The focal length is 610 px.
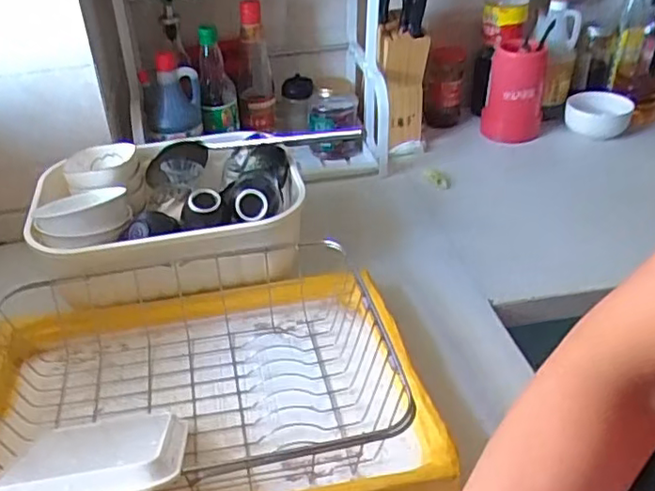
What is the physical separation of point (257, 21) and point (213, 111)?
0.213 m

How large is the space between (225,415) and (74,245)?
25.4 centimetres

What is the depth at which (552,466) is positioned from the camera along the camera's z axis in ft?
1.066

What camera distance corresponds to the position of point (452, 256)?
0.864 meters

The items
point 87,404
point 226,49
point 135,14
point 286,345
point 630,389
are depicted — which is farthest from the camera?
point 226,49

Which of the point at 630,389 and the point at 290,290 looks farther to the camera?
the point at 290,290

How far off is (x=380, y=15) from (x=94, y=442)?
870 mm

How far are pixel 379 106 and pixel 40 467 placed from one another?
77.5 cm

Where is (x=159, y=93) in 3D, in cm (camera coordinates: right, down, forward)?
(-26.2, -23.6, 93.0)

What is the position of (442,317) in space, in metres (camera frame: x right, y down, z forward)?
(0.135, 0.086, 0.748)

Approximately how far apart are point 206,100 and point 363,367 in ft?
1.870

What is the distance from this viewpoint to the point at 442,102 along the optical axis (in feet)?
3.851

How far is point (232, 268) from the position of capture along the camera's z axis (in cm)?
71.2

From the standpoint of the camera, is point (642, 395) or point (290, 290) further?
point (290, 290)

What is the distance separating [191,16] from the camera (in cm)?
103.1

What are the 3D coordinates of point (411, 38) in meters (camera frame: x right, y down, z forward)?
(0.136, -0.342, 1.025)

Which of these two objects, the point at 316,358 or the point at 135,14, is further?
the point at 135,14

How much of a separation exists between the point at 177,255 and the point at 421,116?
619 mm

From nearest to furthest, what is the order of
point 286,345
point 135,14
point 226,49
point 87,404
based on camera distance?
point 87,404 → point 286,345 → point 135,14 → point 226,49

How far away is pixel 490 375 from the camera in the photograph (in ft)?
2.205

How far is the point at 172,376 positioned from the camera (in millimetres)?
654

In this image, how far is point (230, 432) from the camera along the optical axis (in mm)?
592

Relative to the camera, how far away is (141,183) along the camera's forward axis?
2.755 feet
